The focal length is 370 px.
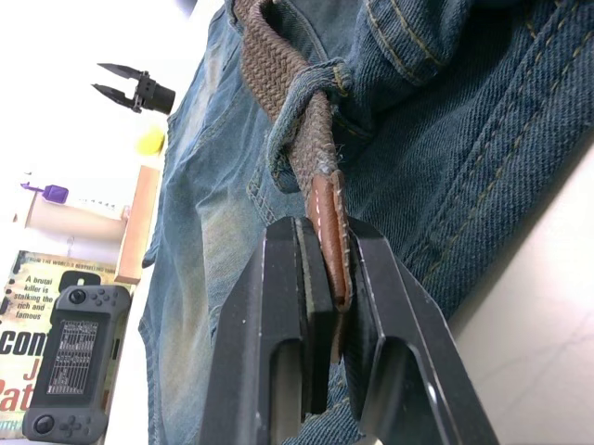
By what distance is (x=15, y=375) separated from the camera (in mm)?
485

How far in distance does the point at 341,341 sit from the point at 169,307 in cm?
28.2

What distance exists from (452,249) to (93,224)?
0.589 m

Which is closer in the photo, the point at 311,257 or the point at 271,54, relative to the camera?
the point at 311,257

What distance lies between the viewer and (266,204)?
0.712 ft

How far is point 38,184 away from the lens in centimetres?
53.8

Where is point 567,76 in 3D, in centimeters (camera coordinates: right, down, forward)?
(6.1, -3.3, 8.2)

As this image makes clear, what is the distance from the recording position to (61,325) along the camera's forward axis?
19.91 inches

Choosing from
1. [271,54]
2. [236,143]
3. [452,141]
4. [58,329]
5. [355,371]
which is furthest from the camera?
[58,329]

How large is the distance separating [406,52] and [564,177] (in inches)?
2.04

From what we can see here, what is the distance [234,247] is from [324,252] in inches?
6.54

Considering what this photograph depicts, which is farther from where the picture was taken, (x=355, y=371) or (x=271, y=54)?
(x=271, y=54)

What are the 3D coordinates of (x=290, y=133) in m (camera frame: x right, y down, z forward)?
(-0.002, -0.027, 0.114)

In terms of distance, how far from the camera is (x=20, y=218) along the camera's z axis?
53.0 cm

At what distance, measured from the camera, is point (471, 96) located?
0.334 ft

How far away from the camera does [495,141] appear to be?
9.1 centimetres

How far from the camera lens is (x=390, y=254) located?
0.070 m

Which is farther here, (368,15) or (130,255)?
(130,255)

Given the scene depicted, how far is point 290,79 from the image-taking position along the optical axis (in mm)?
131

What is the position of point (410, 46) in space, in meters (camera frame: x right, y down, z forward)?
(0.031, -0.048, 0.100)

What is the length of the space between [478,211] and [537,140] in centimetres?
2.1

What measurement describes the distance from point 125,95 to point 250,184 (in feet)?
1.854

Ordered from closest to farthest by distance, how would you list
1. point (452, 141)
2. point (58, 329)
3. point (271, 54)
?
point (452, 141)
point (271, 54)
point (58, 329)
